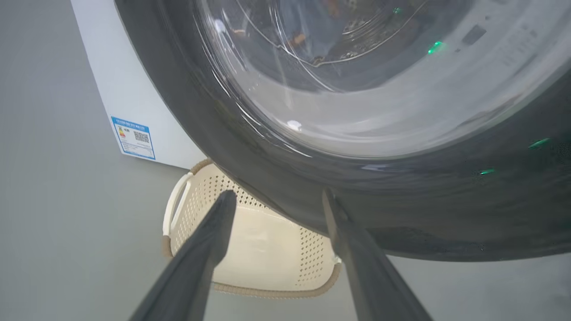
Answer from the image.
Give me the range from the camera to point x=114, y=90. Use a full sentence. Point x=114, y=90 appears at a camera distance of 13.0in.
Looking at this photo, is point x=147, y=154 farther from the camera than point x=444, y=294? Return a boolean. false
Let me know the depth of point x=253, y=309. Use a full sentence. In this image, the depth of point x=253, y=309 is roughly 15.3in.
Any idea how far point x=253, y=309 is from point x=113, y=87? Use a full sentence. distance from point x=253, y=309 to point x=113, y=87 is roughly 17.4in
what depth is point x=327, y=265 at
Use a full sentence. Along the camera's viewing axis, point x=327, y=265 is 15.1in out.
